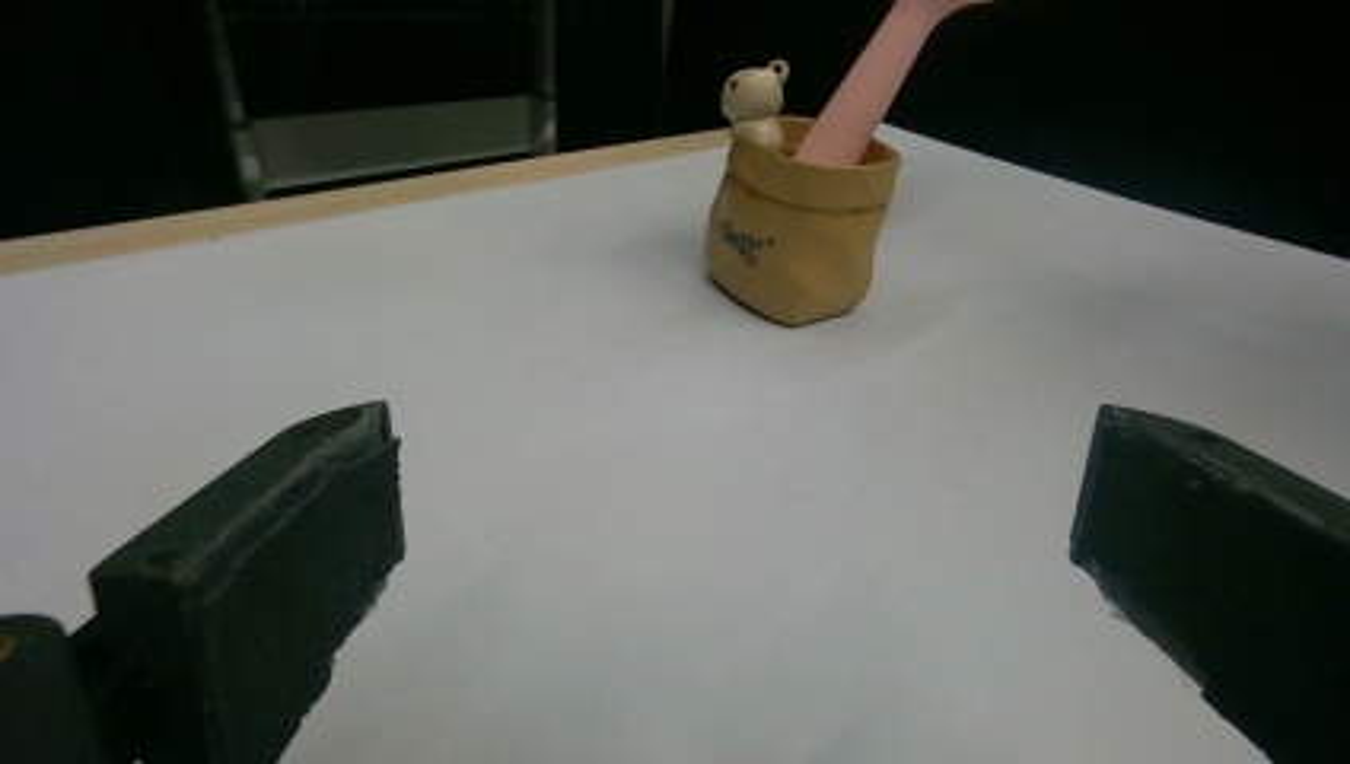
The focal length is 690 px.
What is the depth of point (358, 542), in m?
0.076
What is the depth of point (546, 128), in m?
1.881
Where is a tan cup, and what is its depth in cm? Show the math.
Pixel: (800, 214)
Edges: (713, 201), (874, 241)
Size in pixels = √((874 - 713)² + (241 - 201)²) = 166 px
Real size ≈ 7.7 cm
Depth = focal length × real size / size in pixels = 690 × 7.7 / 166 = 32.0 cm
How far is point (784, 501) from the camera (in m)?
0.226
